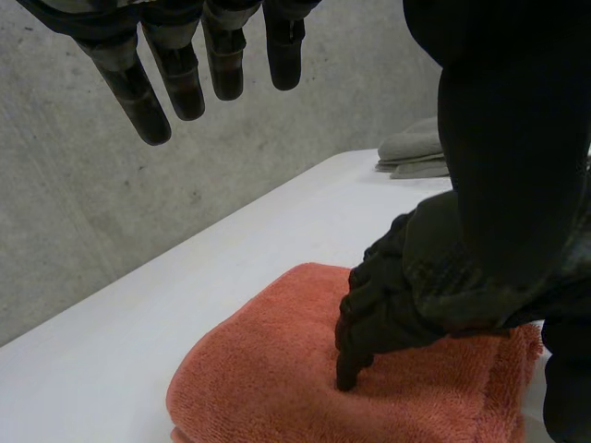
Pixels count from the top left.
Depth-wise, the orange towel at (268, 370) or the spot at pixel (372, 328): which comes first? -> the spot at pixel (372, 328)
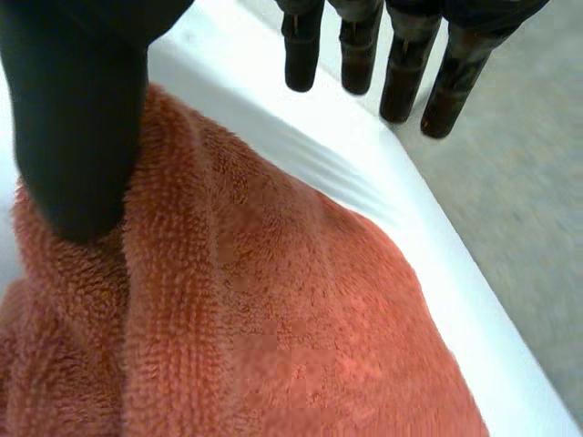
Depth-wise, the spot at pixel (470, 206) or the spot at pixel (464, 296): which comes first? -> the spot at pixel (464, 296)
